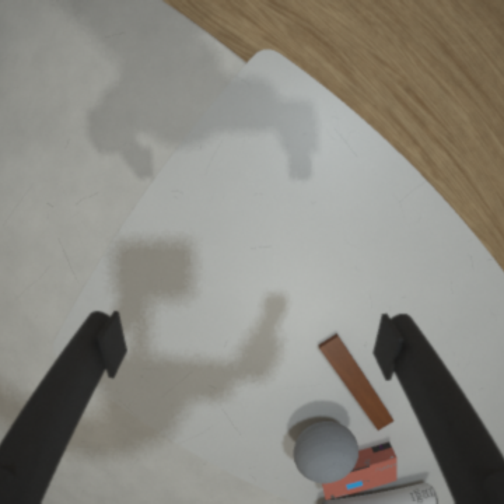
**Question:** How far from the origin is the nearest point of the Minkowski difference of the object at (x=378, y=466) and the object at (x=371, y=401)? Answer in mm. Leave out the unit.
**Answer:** 27

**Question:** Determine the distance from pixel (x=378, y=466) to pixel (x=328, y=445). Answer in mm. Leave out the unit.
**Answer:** 88

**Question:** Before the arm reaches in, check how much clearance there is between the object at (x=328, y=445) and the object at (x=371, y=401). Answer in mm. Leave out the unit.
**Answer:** 22

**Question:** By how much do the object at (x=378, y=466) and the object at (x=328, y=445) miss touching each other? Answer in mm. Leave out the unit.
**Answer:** 12

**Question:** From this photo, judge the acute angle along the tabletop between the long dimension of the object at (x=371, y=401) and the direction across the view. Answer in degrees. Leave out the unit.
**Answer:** 55

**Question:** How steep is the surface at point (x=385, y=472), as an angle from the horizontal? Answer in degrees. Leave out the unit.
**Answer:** 0

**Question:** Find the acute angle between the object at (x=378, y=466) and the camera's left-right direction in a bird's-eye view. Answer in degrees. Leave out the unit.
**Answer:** 14

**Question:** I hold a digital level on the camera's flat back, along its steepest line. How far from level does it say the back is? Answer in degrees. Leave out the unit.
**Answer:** 11

